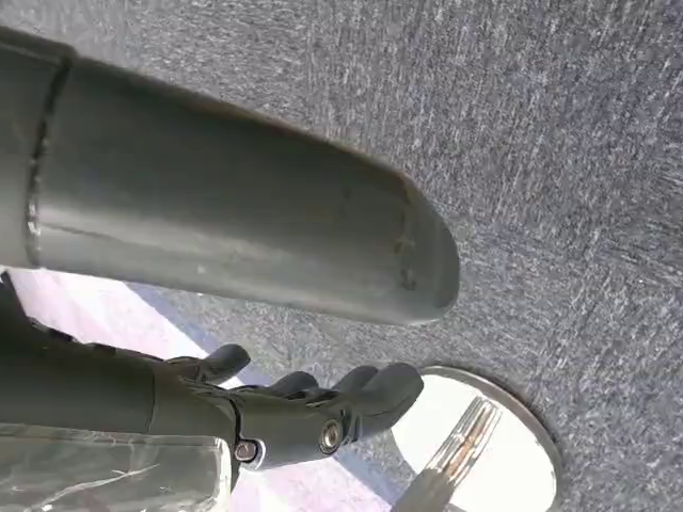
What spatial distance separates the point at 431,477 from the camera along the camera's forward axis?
31.11 inches

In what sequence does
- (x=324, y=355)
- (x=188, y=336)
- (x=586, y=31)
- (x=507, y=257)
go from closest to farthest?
(x=586, y=31)
(x=507, y=257)
(x=324, y=355)
(x=188, y=336)

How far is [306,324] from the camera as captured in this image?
3.419 feet

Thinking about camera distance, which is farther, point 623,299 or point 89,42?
point 89,42

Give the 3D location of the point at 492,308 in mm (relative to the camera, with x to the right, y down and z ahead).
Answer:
(229, 81, 731)

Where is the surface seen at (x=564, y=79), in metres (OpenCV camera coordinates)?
(0.249, -0.199, 0.545)

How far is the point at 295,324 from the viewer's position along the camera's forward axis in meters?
1.068

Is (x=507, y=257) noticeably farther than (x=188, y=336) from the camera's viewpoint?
No

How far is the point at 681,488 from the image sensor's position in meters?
0.676

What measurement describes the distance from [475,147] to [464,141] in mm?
17

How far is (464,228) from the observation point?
0.703m

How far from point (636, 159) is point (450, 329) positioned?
0.372 meters

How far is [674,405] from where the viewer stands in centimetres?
63.2

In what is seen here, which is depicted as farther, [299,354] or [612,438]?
[299,354]

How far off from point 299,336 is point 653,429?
2.188 feet

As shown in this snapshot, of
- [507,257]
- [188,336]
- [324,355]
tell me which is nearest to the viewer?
[507,257]

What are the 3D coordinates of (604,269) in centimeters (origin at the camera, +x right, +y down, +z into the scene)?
(32.8, 1.7, 61.1)

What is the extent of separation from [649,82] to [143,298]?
4.769 feet

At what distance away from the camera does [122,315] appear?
1.707 meters

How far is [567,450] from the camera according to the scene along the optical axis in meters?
0.758

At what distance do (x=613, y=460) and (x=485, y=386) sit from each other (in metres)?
0.199

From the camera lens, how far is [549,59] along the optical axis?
54.6 cm

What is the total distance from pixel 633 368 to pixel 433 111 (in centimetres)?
43.3
